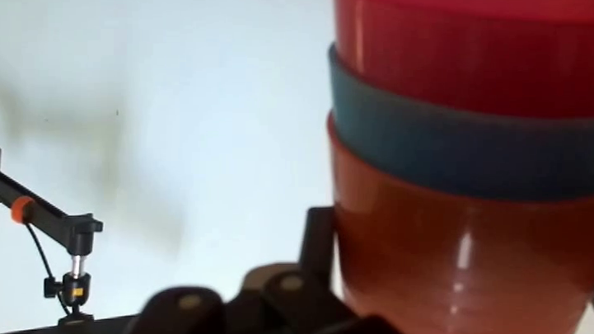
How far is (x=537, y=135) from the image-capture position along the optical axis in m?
0.103

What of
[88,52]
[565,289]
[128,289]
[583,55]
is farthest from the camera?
[128,289]

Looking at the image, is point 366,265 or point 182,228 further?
point 182,228

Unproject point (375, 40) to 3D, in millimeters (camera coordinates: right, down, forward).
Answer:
(15, -23, 112)

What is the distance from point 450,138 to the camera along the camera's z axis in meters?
0.108

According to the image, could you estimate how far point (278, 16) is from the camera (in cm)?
70.6

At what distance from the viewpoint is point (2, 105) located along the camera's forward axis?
2.902ft

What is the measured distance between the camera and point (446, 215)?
11.6 cm

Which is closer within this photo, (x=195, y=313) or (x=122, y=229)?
(x=195, y=313)

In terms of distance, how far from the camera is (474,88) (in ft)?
0.337

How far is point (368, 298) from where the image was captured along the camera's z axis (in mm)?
143

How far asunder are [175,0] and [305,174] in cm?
26.2

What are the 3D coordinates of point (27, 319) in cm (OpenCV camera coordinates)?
(-40.7, 23.2, 96.4)

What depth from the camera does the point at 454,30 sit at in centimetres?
9.9

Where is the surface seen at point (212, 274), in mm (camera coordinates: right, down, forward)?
(-113, 145, 832)

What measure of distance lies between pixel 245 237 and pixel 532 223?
0.700 metres

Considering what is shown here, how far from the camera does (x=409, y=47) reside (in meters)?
0.106

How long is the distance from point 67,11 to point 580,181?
2.641 ft

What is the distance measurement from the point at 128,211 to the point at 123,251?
0.201ft

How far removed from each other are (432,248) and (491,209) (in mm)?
16

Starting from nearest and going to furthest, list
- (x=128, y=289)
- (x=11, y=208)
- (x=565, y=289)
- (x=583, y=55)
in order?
(x=583, y=55) < (x=565, y=289) < (x=11, y=208) < (x=128, y=289)

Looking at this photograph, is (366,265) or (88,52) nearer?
(366,265)

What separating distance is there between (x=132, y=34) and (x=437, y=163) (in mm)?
730
